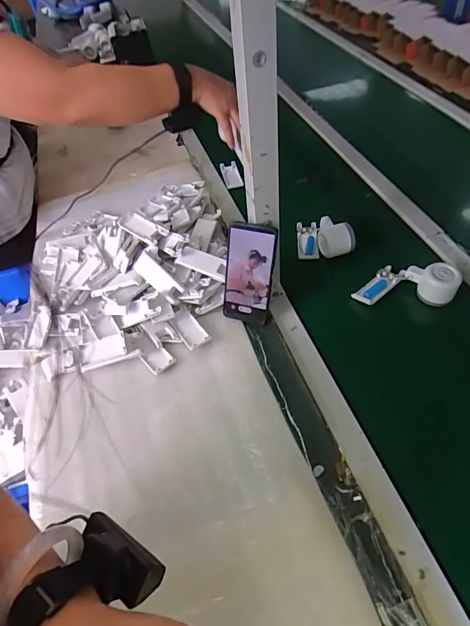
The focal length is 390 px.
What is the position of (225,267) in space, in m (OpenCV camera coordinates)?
(-0.016, -0.078, 0.653)

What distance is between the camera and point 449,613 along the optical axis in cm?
40.2

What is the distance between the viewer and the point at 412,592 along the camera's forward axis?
1.375 ft

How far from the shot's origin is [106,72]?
24.32 inches

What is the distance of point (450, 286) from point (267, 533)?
0.471 metres

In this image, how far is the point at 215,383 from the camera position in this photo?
591 millimetres

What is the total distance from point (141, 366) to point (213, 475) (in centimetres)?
20.8

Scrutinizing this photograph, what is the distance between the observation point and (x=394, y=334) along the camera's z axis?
2.375 ft

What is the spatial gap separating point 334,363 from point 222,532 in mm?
414

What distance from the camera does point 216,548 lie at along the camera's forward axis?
457mm

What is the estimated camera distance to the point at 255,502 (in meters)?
0.478

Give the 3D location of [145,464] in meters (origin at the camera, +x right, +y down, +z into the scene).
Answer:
(-0.122, 0.208, 0.528)

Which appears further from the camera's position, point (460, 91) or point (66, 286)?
point (460, 91)

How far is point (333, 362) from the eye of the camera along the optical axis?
778 millimetres

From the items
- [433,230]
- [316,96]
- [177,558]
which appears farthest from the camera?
[316,96]

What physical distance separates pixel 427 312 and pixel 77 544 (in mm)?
639

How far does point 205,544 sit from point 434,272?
0.535 metres

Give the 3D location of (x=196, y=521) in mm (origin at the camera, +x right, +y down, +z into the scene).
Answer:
(-47, 255, 473)

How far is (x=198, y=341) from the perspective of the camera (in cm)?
60.6

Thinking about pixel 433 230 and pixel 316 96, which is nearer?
pixel 433 230

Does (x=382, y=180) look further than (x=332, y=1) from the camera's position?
No

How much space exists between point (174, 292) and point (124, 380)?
0.535 ft

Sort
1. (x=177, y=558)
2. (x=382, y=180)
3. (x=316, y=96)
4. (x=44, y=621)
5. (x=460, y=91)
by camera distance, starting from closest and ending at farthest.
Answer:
(x=44, y=621) < (x=177, y=558) < (x=382, y=180) < (x=460, y=91) < (x=316, y=96)
